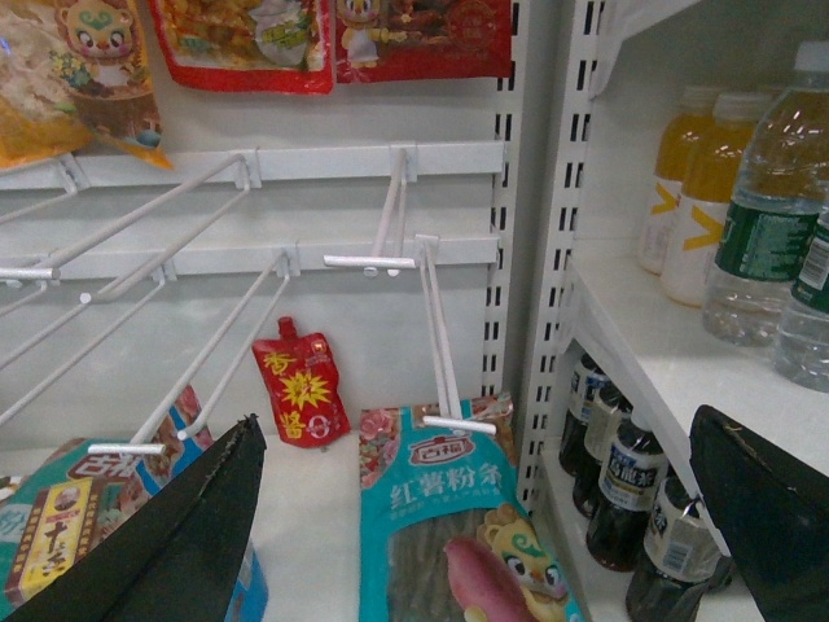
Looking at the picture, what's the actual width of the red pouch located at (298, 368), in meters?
roughly 0.090 meters
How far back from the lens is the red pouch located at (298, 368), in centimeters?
roughly 63.5 centimeters
